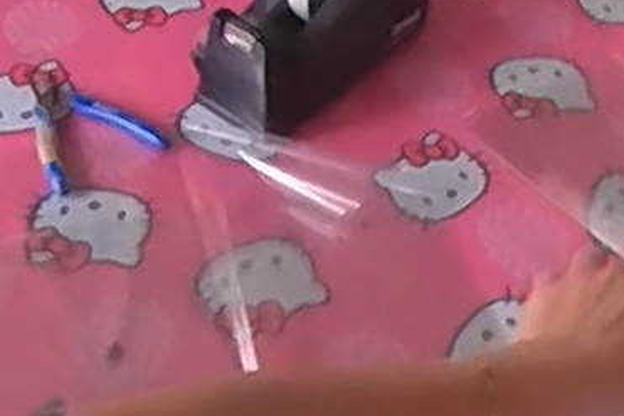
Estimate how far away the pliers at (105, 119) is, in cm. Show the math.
Opposite edges: (34, 141), (169, 141)
Physical size across the view ≈ 9.8 cm
Size in pixels = 169 − 34 = 135 px
Focal length ≈ 1140 px
Distance from the camera = focal length × physical size ÷ size in pixels = 1140 × 9.8 ÷ 135 = 82.8 cm
